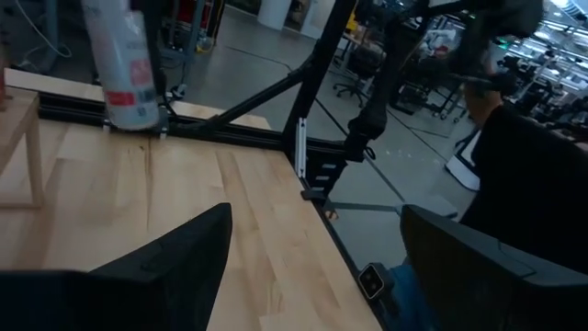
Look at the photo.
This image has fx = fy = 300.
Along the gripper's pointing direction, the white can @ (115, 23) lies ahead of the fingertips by 25.4 cm.
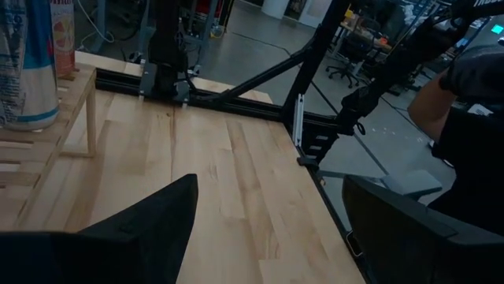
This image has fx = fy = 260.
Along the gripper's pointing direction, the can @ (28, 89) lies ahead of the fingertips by 12.5 cm.
